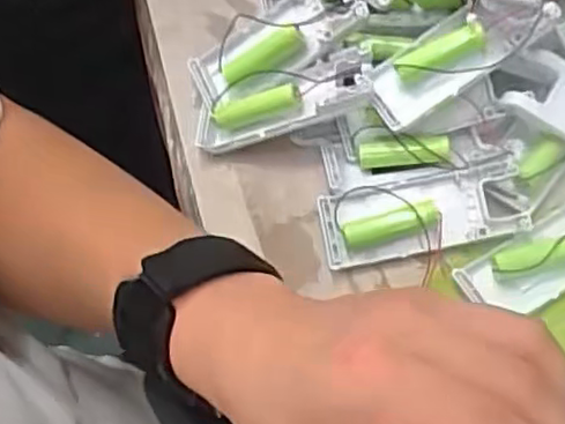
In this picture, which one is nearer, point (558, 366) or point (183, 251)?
point (558, 366)

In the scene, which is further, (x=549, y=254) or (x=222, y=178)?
(x=222, y=178)

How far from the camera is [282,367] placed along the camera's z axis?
22.1 centimetres

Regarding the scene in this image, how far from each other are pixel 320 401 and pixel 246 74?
0.252 metres

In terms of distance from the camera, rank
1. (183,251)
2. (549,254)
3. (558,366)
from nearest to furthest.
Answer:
(558,366) → (183,251) → (549,254)

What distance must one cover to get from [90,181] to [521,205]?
0.213 meters

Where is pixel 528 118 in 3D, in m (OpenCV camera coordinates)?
(0.133, -0.051, 0.393)

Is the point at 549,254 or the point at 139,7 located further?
the point at 139,7

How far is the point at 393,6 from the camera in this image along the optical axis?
0.405 m

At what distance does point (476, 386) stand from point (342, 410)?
38 mm

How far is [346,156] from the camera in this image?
0.414 m

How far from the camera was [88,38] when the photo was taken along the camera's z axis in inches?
20.22

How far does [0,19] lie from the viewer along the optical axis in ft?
1.593

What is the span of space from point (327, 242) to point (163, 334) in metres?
0.140

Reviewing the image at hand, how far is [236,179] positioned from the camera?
42.8 cm

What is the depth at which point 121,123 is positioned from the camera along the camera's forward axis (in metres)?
0.521

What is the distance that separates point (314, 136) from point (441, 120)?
72 millimetres

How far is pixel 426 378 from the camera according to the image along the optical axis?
20.1 centimetres

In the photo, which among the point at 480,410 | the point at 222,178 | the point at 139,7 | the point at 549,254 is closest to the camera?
the point at 480,410

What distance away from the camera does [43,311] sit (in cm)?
33.0

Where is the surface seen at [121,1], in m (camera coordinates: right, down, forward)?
(-0.111, -0.148, 0.558)

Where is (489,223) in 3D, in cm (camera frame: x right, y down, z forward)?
(10.7, 0.6, 37.7)

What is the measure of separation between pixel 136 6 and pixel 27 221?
22.7 centimetres
